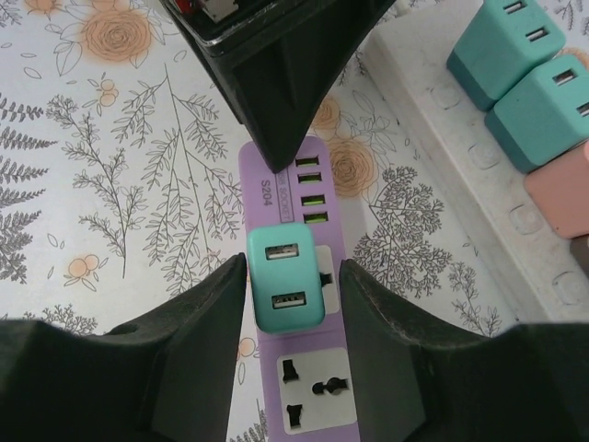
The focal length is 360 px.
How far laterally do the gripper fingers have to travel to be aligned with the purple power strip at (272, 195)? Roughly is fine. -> 11 mm to the left
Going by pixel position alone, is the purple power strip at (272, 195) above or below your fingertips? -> Above
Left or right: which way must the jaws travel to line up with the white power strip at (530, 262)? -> Right
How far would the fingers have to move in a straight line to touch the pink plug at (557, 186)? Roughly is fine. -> ~144 mm
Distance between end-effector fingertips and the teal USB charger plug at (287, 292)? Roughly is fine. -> ~20 mm
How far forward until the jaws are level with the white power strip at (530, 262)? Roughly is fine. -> ~26 mm
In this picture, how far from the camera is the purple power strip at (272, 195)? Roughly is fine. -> ~188 mm
